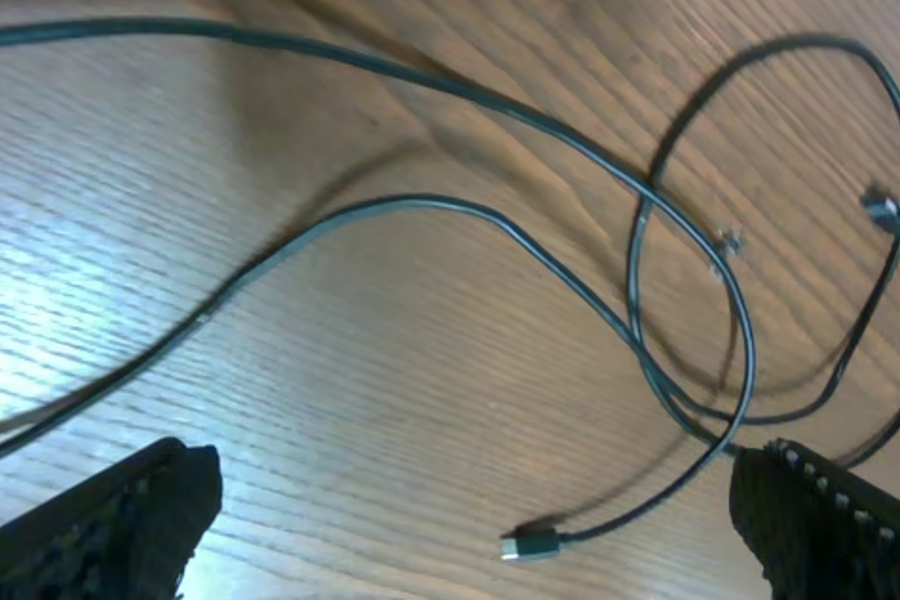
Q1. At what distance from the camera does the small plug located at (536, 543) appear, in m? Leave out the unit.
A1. 0.291

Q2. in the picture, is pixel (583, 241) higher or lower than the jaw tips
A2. higher

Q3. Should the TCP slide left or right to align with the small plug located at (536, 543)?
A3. right

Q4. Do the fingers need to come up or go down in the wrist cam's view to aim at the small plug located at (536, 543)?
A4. down

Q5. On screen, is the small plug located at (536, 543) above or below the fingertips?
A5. below

